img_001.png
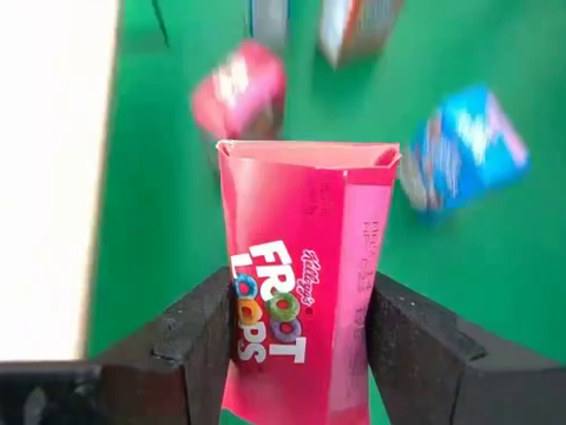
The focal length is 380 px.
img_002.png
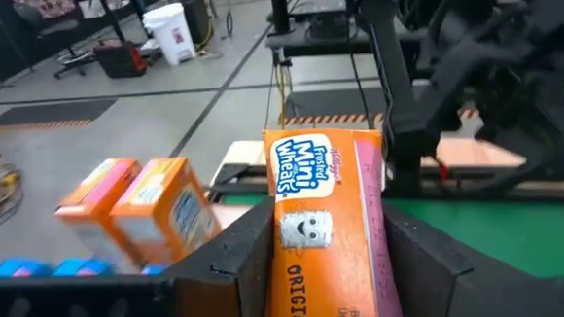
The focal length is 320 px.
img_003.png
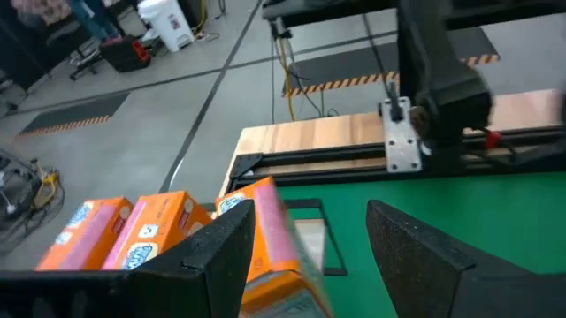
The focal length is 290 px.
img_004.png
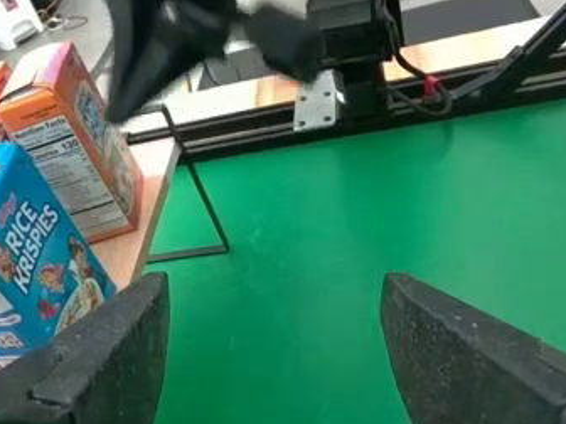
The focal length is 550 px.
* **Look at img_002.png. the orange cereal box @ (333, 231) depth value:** 86 mm
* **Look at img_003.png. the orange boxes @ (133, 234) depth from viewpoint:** 192 mm
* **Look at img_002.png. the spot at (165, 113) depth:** 2884 mm
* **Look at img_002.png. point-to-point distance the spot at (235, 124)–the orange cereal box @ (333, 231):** 2468 mm
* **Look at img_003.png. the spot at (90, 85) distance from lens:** 3688 mm
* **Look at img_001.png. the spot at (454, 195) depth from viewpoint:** 334 mm
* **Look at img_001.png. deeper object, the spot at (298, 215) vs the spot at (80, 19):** the spot at (80, 19)
